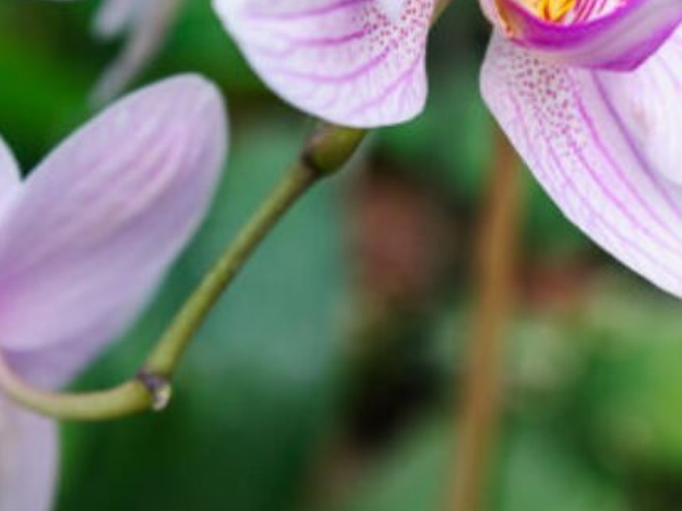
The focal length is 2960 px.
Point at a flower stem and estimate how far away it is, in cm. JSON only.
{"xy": [193, 307], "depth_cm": 33.7}
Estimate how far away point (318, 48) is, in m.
0.316
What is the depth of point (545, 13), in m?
0.342
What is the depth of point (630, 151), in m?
0.348
